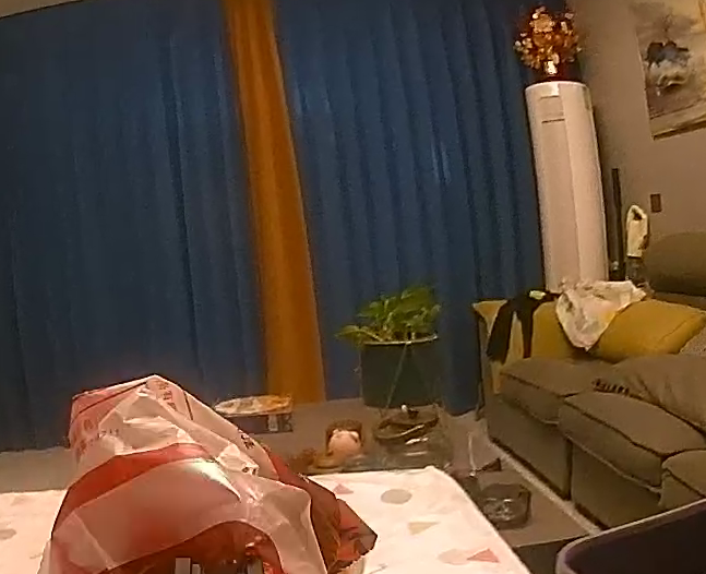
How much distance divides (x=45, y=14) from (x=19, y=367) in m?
1.910

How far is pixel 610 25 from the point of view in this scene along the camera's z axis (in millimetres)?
3164

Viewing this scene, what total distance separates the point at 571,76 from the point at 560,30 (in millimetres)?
261

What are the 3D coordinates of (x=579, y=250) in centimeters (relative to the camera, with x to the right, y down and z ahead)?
(112.8, -21.3, 322.8)

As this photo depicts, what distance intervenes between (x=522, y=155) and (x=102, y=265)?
2.251 metres

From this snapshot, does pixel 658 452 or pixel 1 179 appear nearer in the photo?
pixel 658 452

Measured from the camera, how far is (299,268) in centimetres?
332.2

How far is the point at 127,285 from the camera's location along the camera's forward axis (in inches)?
126.65

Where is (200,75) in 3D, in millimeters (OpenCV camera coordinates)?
(-725, -1093, 3267)

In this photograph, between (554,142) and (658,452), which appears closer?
(658,452)

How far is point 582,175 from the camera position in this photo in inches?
127.13

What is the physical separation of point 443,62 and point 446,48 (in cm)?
8.9

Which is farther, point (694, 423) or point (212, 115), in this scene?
point (212, 115)

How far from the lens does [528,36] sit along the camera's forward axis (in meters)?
3.352

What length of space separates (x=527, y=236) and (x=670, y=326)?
134.5 centimetres

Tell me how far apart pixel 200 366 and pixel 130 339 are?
14.76 inches

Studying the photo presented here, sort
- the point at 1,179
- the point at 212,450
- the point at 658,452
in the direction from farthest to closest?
the point at 1,179, the point at 658,452, the point at 212,450

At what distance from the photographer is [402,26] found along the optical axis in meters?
3.416

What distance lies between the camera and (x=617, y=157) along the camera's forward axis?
3.356 meters

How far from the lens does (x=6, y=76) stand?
3.108 meters

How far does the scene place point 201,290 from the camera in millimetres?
3273

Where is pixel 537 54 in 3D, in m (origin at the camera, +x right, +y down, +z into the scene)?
(1.002, -1.245, 3.342)

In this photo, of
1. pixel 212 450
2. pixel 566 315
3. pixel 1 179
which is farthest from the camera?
pixel 1 179
